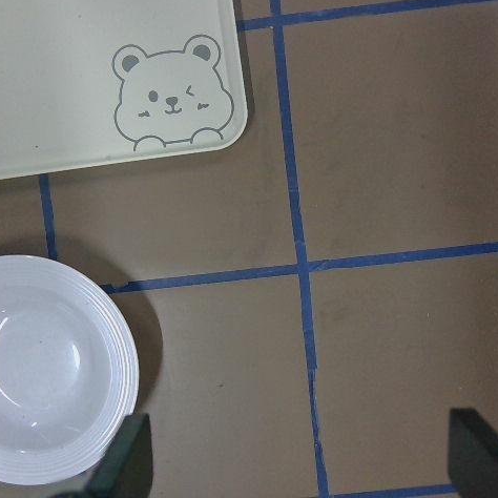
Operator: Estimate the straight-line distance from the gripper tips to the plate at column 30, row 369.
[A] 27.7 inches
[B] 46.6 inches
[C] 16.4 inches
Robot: C
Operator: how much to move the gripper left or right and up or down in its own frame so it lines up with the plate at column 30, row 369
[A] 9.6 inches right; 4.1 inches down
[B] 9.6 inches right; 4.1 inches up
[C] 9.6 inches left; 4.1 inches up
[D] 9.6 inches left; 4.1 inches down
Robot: D
